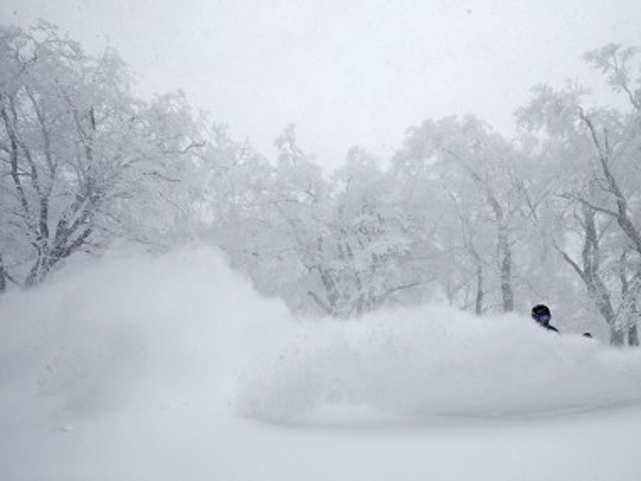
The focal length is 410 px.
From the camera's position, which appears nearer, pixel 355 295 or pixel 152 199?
pixel 152 199

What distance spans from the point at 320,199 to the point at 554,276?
1074cm

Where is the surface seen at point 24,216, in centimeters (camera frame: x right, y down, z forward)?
(-729, -52, 1219)

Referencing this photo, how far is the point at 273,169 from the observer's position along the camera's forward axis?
17913mm

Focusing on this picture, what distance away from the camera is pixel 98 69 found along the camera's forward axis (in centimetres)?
1334

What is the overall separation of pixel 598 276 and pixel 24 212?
17289 millimetres

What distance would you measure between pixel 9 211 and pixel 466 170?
14.4 meters

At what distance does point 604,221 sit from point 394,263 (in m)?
7.88

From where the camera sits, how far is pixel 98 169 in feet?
40.2

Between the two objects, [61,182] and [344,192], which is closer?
[61,182]

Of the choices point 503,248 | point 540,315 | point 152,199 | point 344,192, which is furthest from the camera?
point 344,192

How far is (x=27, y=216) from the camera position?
486 inches

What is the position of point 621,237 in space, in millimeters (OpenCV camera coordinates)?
(10360, -131, 12216)

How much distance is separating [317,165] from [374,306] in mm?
6307

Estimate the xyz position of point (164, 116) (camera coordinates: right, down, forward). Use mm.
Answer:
(-4221, -3460, 13115)

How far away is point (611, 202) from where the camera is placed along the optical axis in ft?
39.9

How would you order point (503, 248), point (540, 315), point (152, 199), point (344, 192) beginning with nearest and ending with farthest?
point (540, 315) < point (152, 199) < point (503, 248) < point (344, 192)

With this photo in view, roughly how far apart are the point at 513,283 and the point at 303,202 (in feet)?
31.2

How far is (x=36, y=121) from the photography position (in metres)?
13.0

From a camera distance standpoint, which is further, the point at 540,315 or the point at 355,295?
the point at 355,295

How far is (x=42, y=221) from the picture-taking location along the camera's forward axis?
1244cm

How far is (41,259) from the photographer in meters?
12.0

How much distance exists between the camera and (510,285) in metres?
14.7
